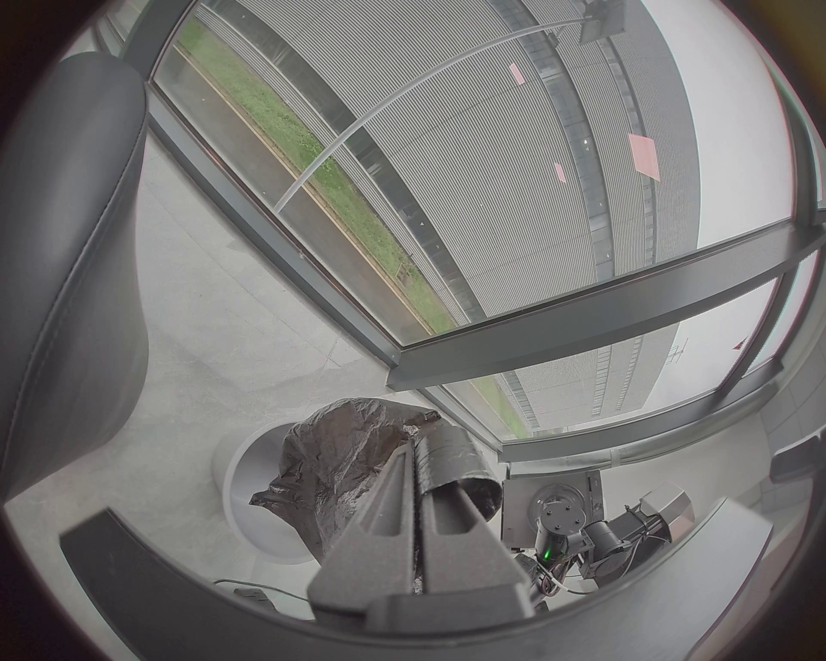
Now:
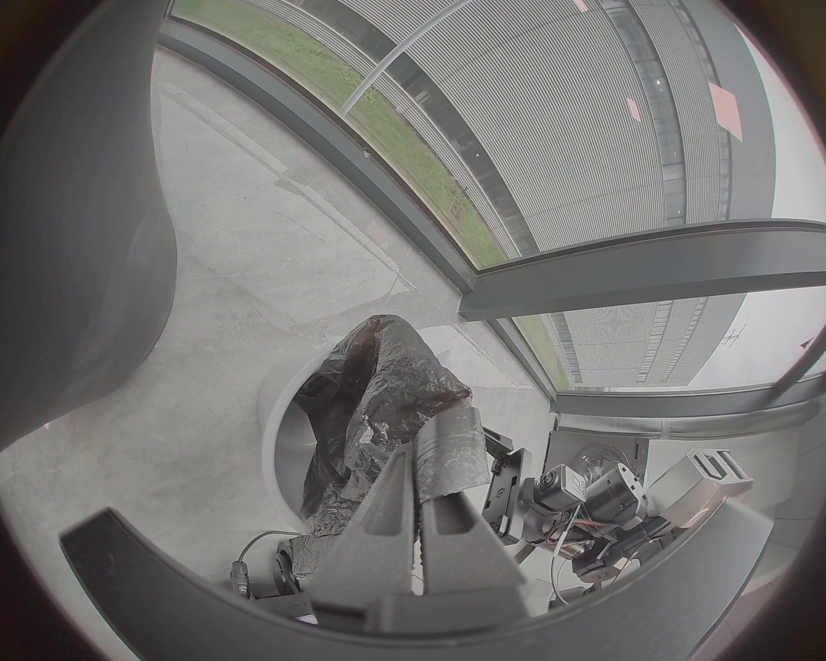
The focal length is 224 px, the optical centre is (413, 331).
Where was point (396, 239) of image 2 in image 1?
[327, 327]
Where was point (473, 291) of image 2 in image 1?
[399, 366]
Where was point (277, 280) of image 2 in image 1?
[225, 367]
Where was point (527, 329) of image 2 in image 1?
[460, 392]
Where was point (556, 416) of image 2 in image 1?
[507, 465]
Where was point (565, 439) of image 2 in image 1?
[518, 486]
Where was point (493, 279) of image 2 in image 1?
[418, 352]
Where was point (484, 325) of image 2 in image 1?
[413, 394]
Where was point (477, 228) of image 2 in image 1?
[396, 313]
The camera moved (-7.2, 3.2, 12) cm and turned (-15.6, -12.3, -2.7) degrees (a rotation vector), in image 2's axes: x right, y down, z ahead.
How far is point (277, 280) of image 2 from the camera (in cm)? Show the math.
Match in image 1: (225, 367)
Lens distortion: too large to triangulate
Depth by eye ≈ 35.5 cm
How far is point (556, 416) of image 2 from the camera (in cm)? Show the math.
Match in image 1: (507, 465)
Lens distortion: too large to triangulate
Depth by eye ≈ 172.0 cm
